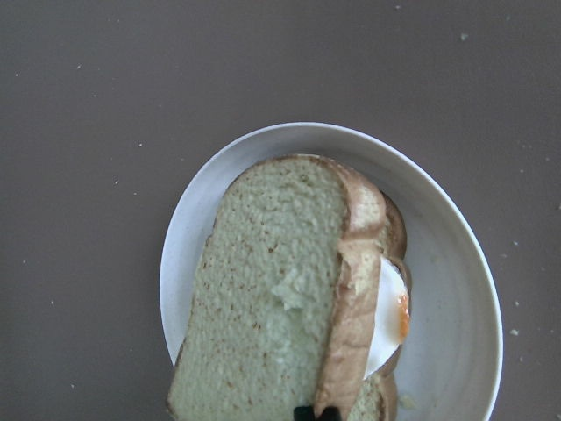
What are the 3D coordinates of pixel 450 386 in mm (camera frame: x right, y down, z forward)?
(81, 85, 193)

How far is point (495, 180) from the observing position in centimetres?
18.8

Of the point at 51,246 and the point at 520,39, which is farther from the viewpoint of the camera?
the point at 51,246

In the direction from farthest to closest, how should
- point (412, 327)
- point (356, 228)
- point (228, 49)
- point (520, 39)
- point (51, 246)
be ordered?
point (51, 246) → point (228, 49) → point (412, 327) → point (520, 39) → point (356, 228)

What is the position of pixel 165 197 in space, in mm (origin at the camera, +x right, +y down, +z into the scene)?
(-87, -9, 305)

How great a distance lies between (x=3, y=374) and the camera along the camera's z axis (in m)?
0.455

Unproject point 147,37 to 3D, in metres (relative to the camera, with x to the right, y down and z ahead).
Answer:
(-0.102, -0.132, 0.309)

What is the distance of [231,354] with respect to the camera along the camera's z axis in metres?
0.162

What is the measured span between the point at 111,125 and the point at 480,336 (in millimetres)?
305

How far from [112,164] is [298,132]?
194 mm

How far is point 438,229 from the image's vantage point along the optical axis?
0.630ft

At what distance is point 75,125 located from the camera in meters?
0.363

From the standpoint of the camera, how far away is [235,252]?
17.2 centimetres

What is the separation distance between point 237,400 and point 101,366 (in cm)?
25.5

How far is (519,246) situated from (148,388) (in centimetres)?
28.6

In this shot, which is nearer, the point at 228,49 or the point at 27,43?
the point at 228,49

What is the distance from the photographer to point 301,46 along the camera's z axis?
239 mm

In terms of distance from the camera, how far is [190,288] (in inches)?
10.72

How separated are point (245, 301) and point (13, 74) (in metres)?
0.408

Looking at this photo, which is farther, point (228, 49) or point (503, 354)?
point (228, 49)

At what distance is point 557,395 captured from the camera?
178mm

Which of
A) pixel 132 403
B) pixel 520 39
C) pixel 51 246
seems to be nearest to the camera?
pixel 520 39

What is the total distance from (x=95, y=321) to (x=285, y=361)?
0.903ft
